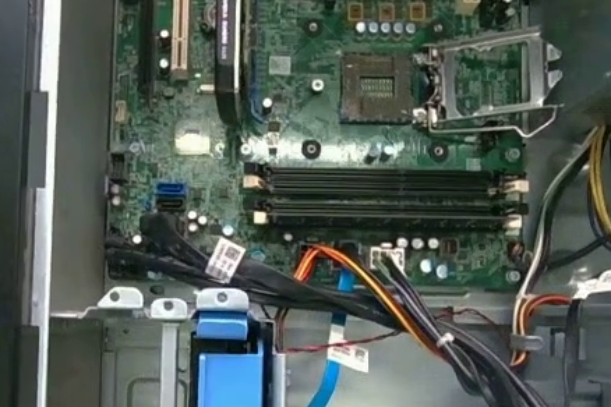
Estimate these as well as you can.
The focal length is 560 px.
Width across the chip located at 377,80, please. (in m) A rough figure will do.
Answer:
0.04
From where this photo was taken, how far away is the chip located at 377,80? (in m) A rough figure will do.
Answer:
0.33
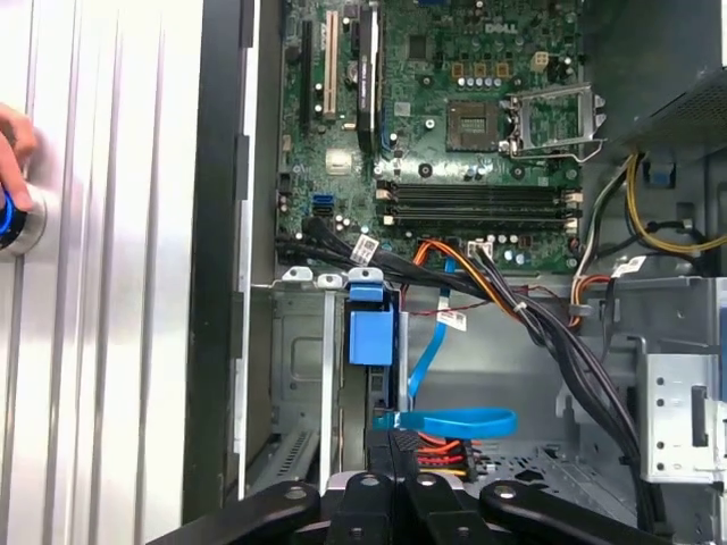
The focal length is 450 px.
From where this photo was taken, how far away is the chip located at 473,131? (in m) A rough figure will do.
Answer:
0.37
